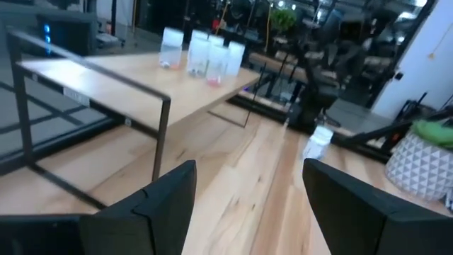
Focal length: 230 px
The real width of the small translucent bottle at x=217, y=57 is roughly 1.2 inches.
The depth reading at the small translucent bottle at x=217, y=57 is 14.5 inches.
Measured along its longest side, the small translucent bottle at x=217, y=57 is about 2.5 inches.
